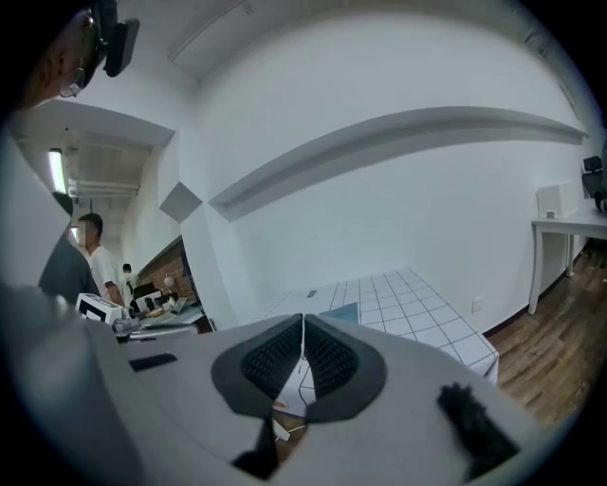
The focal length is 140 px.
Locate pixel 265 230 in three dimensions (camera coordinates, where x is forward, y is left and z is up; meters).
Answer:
(0.890, 0.258, 0.078)

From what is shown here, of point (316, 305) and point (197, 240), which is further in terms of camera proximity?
point (197, 240)

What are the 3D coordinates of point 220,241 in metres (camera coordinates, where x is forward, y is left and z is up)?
(0.865, 0.561, 0.006)

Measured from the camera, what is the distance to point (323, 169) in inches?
28.75

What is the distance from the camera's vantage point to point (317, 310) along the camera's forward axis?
543 millimetres

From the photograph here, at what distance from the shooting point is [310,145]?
2.034ft

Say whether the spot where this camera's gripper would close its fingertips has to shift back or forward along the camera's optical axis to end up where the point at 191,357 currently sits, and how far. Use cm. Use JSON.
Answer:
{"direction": "back", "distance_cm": 6.2}

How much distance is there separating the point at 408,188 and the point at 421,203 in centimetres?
10.3

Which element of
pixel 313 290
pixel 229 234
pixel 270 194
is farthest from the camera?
pixel 229 234

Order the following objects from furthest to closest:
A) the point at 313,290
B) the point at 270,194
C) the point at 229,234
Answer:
the point at 229,234 > the point at 270,194 > the point at 313,290

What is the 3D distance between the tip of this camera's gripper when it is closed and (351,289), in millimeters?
602

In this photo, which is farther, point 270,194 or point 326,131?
point 270,194

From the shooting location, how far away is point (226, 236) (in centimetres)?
91.3

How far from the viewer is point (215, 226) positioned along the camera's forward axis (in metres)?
0.858

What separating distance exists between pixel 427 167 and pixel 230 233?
126.9cm

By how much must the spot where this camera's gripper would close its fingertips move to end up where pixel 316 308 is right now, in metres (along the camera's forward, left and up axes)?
(0.457, -0.052, -0.224)

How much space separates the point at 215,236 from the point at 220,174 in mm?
401

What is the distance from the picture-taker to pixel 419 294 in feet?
1.320

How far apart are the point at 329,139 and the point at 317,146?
0.239 ft

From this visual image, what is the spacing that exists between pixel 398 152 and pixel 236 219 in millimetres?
1085

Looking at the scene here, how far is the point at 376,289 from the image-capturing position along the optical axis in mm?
566

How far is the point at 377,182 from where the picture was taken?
0.654m

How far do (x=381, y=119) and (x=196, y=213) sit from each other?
1.212 metres

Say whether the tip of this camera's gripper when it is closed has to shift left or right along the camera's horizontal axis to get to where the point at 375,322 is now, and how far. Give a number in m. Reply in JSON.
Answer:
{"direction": "right", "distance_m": 0.213}

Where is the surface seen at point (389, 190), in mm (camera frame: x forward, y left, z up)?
(641, -423, 264)

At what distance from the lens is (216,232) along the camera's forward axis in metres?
0.856

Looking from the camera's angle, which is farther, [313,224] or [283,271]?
[283,271]
